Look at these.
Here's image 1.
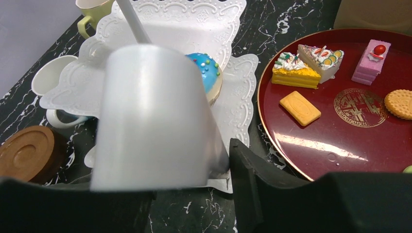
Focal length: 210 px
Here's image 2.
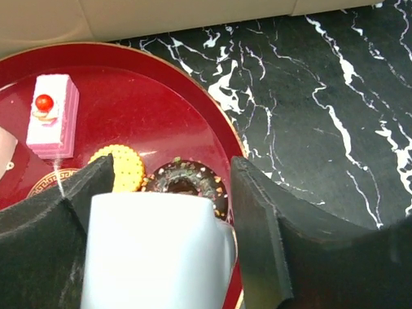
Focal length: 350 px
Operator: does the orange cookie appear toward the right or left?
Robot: left
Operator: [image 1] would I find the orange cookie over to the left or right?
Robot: right
